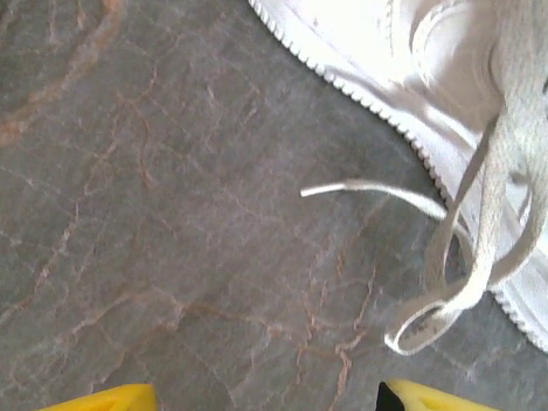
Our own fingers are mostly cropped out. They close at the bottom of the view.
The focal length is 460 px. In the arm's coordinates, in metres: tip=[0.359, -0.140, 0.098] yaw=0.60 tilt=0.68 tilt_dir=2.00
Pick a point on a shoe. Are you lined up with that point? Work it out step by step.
Shoe: pixel (465, 48)
Where the gripper would land, going straight down: (235, 373)
Offset right in the picture ≈ 0.063 m
Offset up in the picture ≈ 0.095 m
Picture right, in the arm's axes = (cos(yaw), sin(yaw)) = (cos(0.60), sin(0.60)) = (0.825, 0.565)
Picture up, in the arm's axes = (-sin(yaw), cos(yaw)) = (-0.565, 0.825)
Move = offset right × picture right + offset up × picture up = 0.063 × (0.825, 0.565) + 0.095 × (-0.565, 0.825) = (-0.002, 0.114) m
Target = tip + move = (0.359, -0.140) + (-0.002, 0.114) = (0.357, -0.026) m
Length of the move = √((-0.002)² + 0.114²) = 0.114 m
Lined up (within 0.02 m)? 0.114 ≥ 0.02, so no
